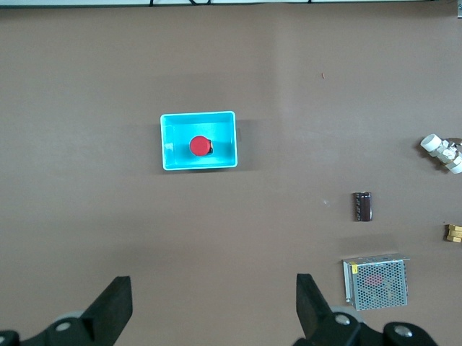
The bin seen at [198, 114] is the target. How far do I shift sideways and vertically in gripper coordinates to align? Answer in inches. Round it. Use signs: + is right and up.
[-2, 6]
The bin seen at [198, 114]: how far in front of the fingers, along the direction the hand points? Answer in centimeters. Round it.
40
